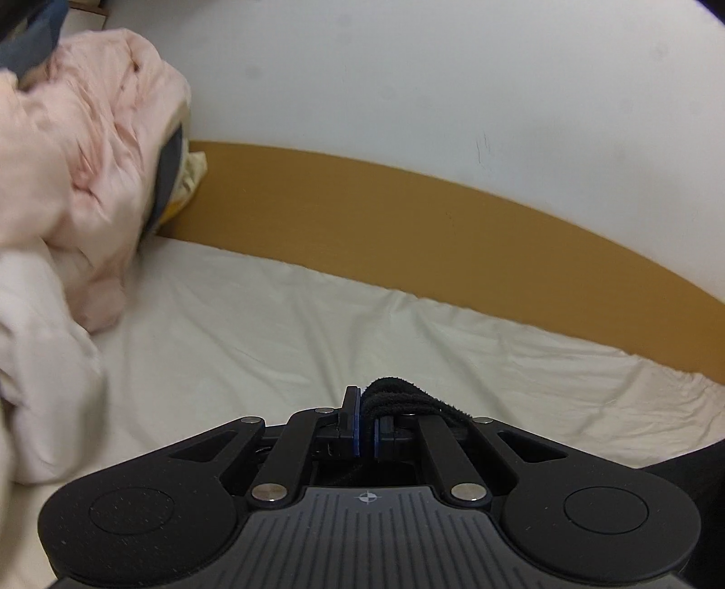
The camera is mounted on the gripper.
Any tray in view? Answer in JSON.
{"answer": false}

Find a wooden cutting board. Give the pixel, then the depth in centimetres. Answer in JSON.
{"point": null, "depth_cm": null}

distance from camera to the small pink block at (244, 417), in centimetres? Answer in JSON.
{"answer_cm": null}

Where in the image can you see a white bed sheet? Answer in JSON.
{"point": [272, 345]}

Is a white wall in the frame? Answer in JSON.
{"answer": true}

